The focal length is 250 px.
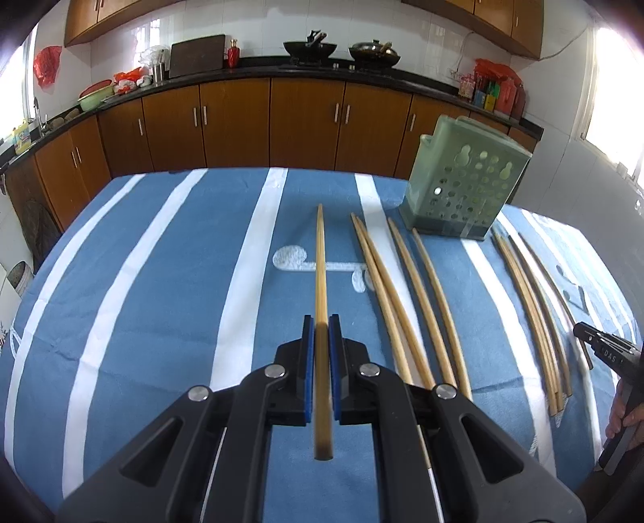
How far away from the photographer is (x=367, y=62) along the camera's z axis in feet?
3.662

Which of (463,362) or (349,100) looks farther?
(349,100)

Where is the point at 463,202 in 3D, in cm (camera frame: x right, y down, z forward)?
(17.1, -7.2, 25.7)

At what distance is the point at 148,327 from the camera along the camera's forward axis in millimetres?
165

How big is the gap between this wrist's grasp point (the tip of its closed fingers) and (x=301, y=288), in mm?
86

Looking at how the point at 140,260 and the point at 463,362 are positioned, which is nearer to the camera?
the point at 463,362

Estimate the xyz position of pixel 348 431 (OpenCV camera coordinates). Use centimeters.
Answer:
(1.7, 11.0, 13.3)

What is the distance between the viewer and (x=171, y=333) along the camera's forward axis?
0.544 ft

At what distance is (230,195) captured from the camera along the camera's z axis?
0.999 feet

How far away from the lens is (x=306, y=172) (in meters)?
0.364

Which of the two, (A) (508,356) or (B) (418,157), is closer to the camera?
(A) (508,356)

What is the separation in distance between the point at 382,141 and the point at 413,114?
25.7cm

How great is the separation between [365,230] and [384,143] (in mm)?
1257

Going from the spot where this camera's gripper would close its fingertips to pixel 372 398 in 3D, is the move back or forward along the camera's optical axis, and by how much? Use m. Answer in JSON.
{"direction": "back", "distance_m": 0.065}

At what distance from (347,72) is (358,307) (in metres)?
1.333

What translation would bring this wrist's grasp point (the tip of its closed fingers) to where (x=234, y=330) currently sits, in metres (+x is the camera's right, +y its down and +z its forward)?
(-0.067, 0.017, 0.047)

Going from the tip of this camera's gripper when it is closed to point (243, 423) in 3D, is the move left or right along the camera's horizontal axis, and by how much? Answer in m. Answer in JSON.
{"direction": "left", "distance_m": 0.019}

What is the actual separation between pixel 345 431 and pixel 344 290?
0.119 metres

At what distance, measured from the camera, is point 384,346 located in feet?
0.593

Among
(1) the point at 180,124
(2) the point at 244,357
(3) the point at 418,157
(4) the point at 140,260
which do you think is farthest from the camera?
(1) the point at 180,124

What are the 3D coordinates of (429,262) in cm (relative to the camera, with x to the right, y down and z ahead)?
(11.5, -0.1, 24.5)

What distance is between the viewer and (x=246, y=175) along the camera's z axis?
13.58 inches

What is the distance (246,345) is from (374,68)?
64.47 inches

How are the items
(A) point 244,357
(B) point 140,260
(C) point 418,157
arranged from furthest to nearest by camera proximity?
(C) point 418,157 → (B) point 140,260 → (A) point 244,357

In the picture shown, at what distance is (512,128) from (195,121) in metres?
2.049

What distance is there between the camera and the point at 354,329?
0.189 metres

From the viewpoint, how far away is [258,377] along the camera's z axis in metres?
0.070
